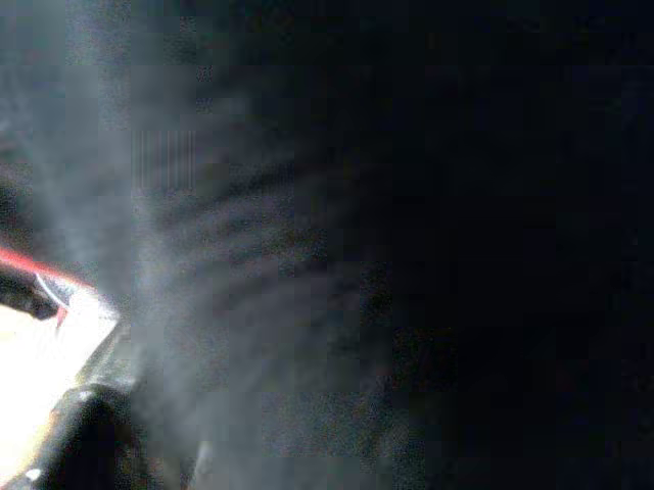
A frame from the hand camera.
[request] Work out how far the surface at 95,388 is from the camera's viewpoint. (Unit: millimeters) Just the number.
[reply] 63
